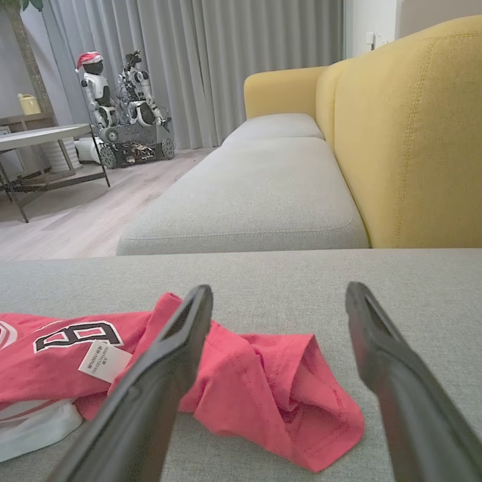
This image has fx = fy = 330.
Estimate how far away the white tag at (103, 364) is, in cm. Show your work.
Physical size ≈ 2.6 cm
Endpoints: (98, 377), (112, 346)
Size in the image = sqrt((112 - 98)^2 + (377 - 346)^2) = 34 px
Depth = focal length * physical size / size in the image = 330 * 2.6 / 34 = 25.2 cm
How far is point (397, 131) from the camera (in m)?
0.556
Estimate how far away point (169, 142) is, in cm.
334.8
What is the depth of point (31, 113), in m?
2.682
